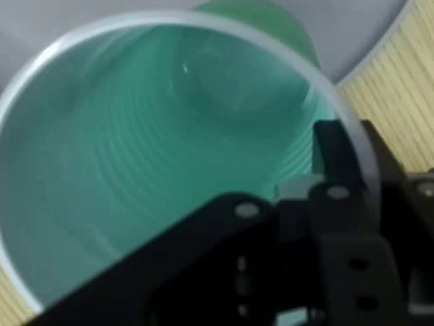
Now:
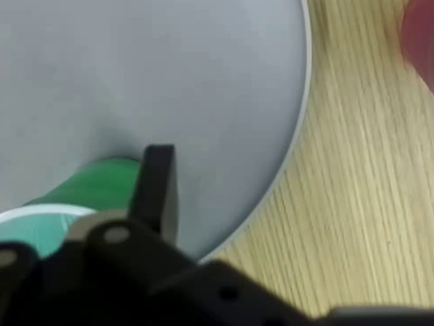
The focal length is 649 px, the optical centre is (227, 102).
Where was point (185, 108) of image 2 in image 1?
out of view
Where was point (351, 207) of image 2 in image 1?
out of view
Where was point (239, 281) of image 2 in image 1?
on the gripper
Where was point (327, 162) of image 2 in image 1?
out of view
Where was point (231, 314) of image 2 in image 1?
on the gripper
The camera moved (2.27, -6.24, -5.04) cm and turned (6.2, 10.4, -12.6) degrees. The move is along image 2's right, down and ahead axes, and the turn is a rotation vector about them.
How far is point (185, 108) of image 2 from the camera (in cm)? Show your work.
In image 1: out of view, so can't triangulate
Depth ≈ 32.8 cm
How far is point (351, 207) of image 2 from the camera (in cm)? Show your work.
In image 1: out of view, so can't triangulate
Depth ≈ 34.3 cm
